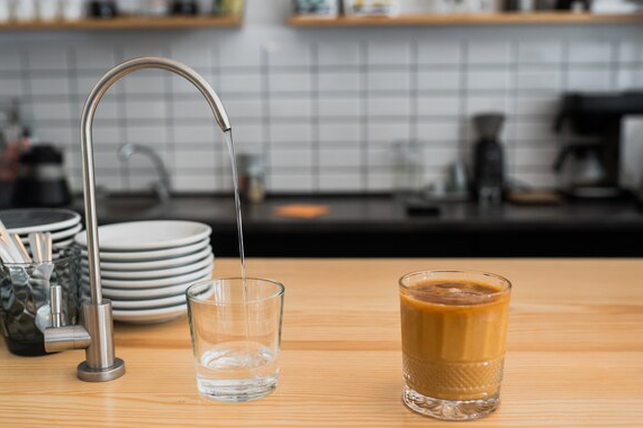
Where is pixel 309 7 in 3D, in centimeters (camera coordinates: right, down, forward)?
(-4, -77, 299)

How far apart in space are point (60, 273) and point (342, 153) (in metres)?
2.21

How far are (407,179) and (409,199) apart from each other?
126 mm

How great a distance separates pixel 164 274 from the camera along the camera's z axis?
1.21 meters

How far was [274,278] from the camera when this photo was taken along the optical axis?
1514 mm

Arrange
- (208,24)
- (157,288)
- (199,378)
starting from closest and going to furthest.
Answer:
(199,378) < (157,288) < (208,24)

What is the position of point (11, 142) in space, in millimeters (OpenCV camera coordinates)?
(-1231, -286, 3157)

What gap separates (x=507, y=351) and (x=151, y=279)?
533 millimetres

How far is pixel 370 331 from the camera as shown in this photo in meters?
1.20

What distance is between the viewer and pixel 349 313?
1.29m

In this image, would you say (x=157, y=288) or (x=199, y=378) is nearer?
(x=199, y=378)

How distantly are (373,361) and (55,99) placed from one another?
8.42 feet

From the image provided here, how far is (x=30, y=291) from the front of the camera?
3.57 feet

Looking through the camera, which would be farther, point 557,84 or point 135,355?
point 557,84

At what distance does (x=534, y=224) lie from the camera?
2.63 metres

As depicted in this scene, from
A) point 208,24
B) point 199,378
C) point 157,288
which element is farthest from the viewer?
point 208,24

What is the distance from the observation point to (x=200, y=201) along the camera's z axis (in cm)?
316

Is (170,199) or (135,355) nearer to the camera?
(135,355)

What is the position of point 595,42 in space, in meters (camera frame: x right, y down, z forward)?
(1.08, -0.68, 3.15)

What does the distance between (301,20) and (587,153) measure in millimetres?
1209

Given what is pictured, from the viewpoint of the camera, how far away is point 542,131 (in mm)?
3212

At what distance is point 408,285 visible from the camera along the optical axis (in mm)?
953

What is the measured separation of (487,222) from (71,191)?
5.28ft
